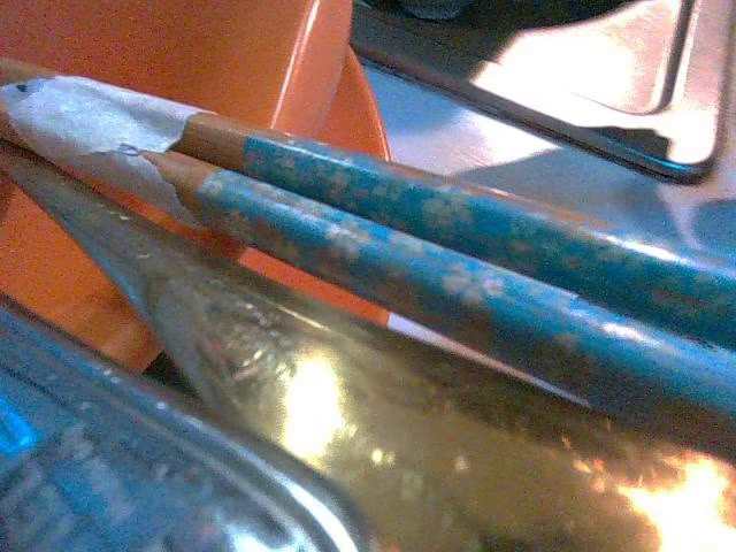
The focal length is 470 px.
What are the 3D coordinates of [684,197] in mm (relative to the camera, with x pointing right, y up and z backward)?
(118, 31, -174)

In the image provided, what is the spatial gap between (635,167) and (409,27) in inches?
4.21

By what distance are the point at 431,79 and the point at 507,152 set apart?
0.042 m

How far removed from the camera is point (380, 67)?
0.180 metres

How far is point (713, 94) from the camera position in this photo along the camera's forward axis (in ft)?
0.653

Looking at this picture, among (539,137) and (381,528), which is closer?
(381,528)

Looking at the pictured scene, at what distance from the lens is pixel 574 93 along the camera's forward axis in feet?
0.621

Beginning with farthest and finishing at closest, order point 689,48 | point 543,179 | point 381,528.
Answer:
point 689,48
point 543,179
point 381,528

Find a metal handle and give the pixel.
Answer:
(345, 404)

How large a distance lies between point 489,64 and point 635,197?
3.08 inches

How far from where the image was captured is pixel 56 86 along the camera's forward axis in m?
0.089

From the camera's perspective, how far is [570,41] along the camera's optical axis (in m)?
0.204

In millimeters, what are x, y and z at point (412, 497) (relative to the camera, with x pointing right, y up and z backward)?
(6, -32, -69)

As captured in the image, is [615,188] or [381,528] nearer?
[381,528]

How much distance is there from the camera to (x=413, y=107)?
17.5 cm

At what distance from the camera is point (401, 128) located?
17.0 centimetres

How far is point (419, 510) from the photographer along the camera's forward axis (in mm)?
68

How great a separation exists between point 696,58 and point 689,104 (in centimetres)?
3.3
